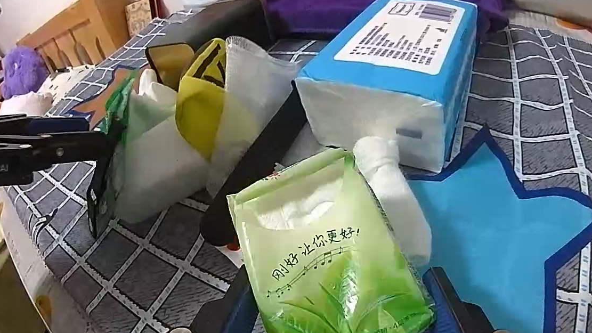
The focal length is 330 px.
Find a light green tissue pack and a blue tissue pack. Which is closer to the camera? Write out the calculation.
Light green tissue pack: pixel (340, 298), depth: about 9.5 cm
Blue tissue pack: pixel (393, 76), depth: about 16.8 cm
Compare the depths: 9.5 < 16.8
Answer: light green tissue pack
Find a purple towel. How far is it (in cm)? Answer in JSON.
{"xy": [316, 0], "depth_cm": 43.5}
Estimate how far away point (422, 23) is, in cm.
20.8
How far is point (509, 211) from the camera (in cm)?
16.5
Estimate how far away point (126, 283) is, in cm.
16.6
